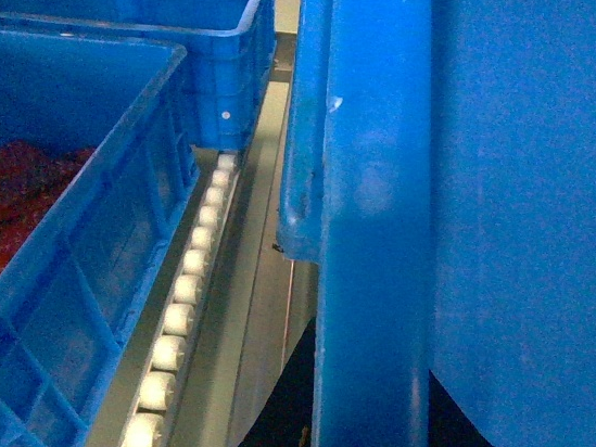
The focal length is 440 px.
the spot at [242, 48] depth from viewpoint - 0.535 metres
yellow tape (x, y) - not found
the blue box seen at [63, 234] distance from viewpoint - 0.283 metres
roller lane (x, y) - [176, 321]
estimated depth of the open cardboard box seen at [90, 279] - open cardboard box not visible
